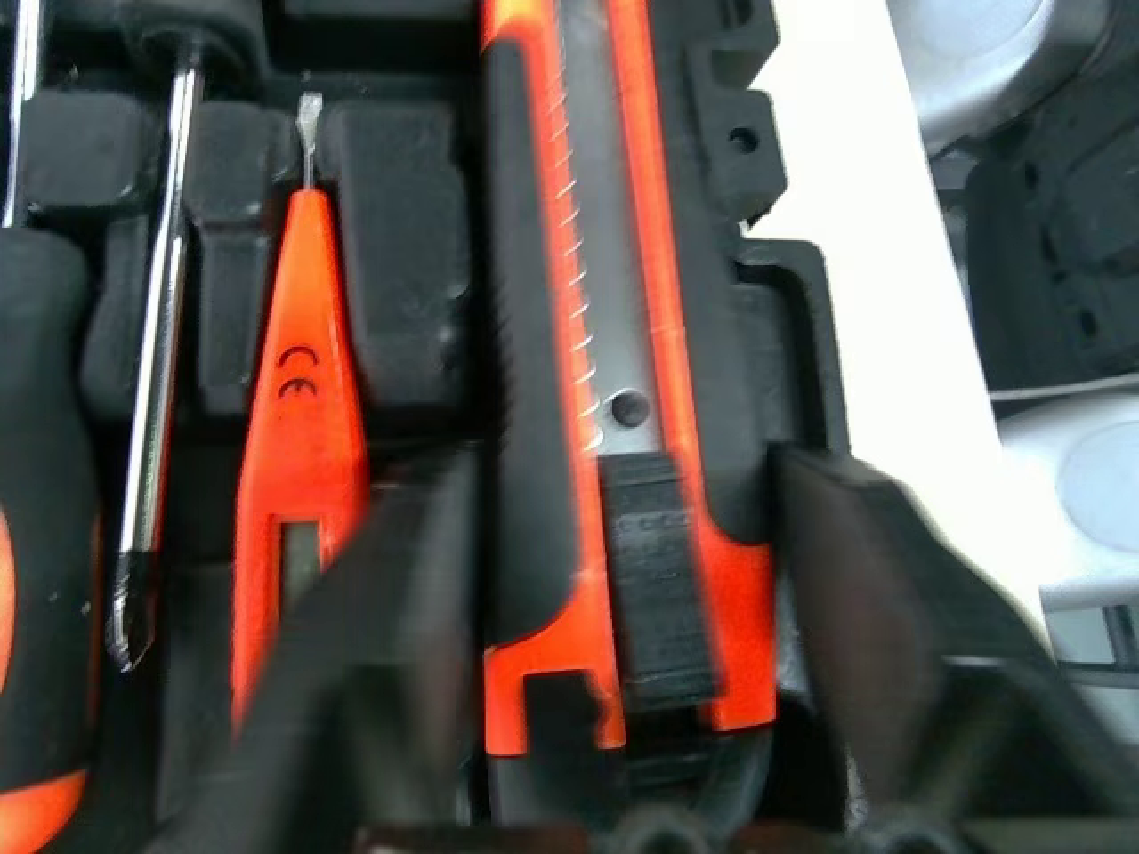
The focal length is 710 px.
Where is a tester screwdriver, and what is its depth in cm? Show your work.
Position in the image: (292, 408)
Edge pixels: (254, 407), (361, 414)
Apparent size = sqrt((361 - 254)^2 + (414 - 407)^2) = 107 px
True size: about 1.4 cm
Depth = focal length * true size / apparent size = 710 * 1.4 / 107 = 9.3 cm
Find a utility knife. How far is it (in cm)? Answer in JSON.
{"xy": [598, 445], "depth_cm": 9.5}
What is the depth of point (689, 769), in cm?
9.0
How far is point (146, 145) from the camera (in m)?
0.102
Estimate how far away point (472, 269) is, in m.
0.106
